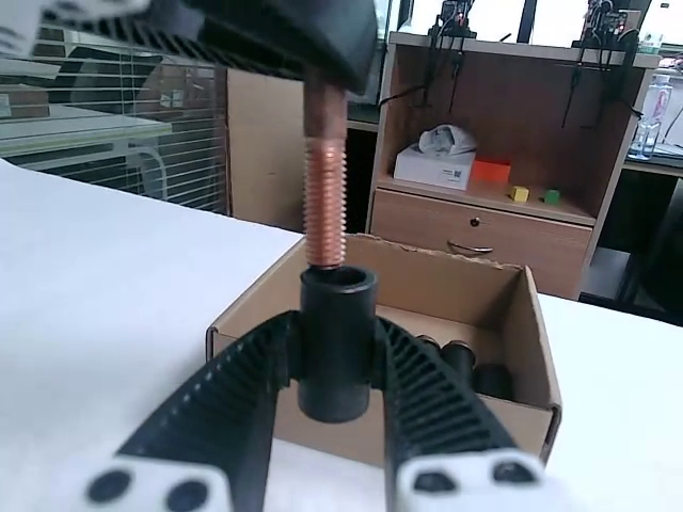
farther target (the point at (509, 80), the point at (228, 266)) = point at (509, 80)
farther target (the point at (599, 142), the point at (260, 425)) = point at (599, 142)
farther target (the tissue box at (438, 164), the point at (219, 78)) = tissue box at (438, 164)
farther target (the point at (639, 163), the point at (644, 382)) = point at (639, 163)
